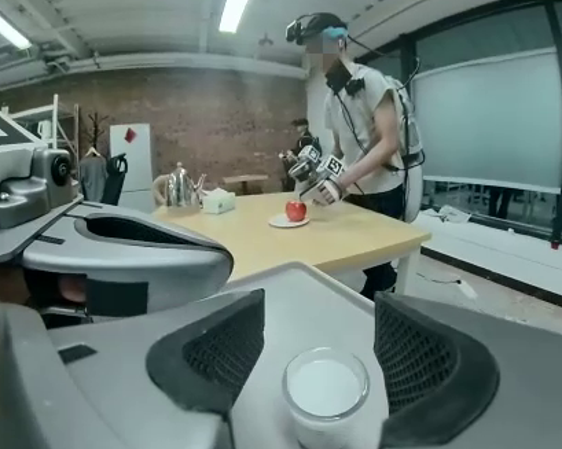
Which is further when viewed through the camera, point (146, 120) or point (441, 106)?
point (146, 120)

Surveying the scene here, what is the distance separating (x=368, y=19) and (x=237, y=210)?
9.160 feet

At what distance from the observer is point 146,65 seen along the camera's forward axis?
235.0cm

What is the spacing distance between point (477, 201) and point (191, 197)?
2.435 metres

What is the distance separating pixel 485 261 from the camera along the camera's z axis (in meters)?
1.270

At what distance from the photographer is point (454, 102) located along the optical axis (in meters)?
1.452

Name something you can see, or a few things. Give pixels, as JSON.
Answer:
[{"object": "small white cup", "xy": [326, 392]}]

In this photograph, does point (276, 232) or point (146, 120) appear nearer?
point (276, 232)

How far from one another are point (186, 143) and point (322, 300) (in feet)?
11.424

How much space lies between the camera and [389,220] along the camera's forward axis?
731 mm

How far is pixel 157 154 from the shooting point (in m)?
3.006

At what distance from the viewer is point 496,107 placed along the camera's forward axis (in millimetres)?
1077

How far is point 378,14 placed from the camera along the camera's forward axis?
4.982 ft

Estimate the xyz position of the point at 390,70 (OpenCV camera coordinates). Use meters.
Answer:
(1.425, -2.072, 2.083)

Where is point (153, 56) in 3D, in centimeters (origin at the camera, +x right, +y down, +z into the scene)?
(-194.5, -225.8, 224.8)

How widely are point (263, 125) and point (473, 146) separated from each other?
10.339 ft

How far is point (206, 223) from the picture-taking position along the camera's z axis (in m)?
0.827

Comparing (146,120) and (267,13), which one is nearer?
(267,13)
